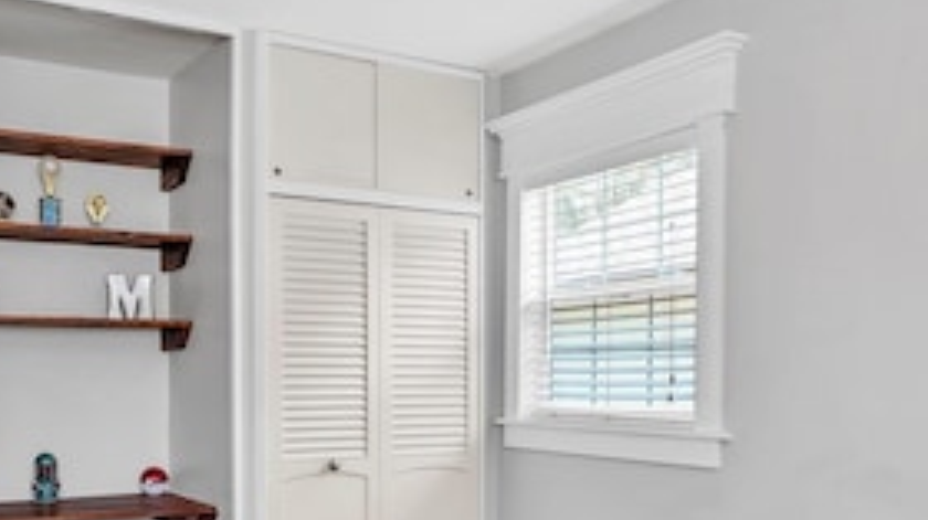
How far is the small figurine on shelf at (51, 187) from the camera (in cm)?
354.7
